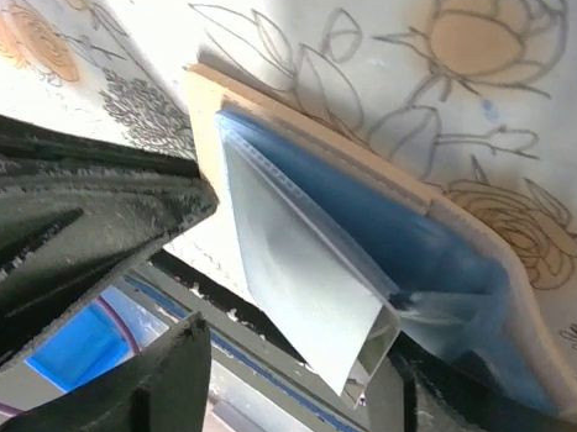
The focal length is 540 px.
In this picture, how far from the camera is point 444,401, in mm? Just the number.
81

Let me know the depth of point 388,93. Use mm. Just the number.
89

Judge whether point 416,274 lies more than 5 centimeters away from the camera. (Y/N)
Y

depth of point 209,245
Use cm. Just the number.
20.9

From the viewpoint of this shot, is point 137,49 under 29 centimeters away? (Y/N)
Y

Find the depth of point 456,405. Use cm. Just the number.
7.9

